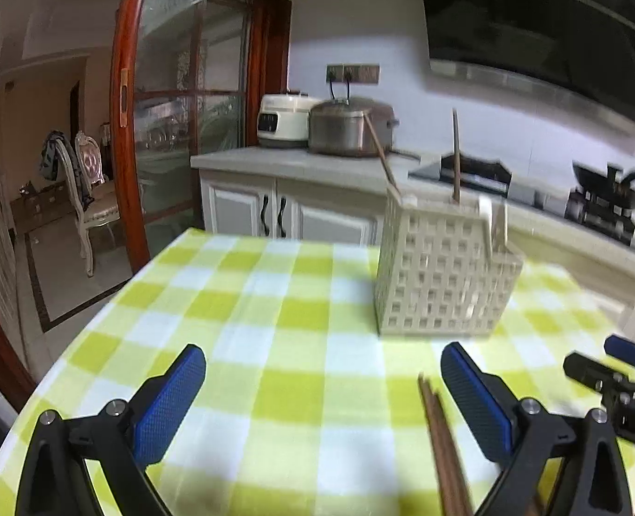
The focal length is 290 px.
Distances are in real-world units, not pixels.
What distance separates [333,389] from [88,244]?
2.189m

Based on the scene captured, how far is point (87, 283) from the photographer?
1.596 m

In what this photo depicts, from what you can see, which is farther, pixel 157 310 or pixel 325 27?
pixel 325 27

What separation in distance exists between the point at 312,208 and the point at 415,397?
2.070 feet

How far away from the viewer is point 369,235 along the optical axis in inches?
28.55

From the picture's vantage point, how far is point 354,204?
71.5 centimetres

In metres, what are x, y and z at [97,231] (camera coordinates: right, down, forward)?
(-1.994, -0.257, 2.025)

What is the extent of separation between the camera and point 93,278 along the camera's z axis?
65.06 inches

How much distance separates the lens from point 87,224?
5.056 feet

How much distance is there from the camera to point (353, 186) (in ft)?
2.201

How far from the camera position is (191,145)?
1.108 meters

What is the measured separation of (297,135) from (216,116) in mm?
472

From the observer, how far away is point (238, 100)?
126.7 centimetres

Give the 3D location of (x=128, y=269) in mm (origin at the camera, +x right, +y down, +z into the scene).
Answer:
(-1402, 71, 1790)

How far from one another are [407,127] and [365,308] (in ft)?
3.313

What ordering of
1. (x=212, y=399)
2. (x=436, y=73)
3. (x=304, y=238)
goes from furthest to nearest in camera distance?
(x=436, y=73) → (x=304, y=238) → (x=212, y=399)

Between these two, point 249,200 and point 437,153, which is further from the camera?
point 437,153

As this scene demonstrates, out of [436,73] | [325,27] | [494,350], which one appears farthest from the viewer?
[325,27]

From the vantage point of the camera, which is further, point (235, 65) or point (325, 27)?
point (235, 65)

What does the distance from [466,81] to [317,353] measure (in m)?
1.152

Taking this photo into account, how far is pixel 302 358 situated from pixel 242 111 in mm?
1384

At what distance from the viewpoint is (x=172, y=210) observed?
3.700 feet

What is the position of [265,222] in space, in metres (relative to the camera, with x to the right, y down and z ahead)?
(-0.164, -0.112, 0.897)
